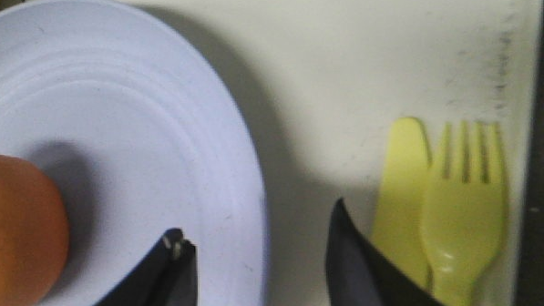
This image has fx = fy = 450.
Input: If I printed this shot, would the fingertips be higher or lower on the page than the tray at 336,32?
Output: lower
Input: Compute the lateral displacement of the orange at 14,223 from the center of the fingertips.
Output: left: 9 centimeters
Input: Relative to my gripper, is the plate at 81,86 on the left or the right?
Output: left
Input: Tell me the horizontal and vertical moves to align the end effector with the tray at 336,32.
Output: right: 3 centimeters, then up: 5 centimeters
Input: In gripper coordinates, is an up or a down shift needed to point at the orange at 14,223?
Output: down
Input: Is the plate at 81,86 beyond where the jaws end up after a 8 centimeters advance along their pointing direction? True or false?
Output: true
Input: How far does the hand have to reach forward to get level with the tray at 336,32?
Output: 9 centimeters
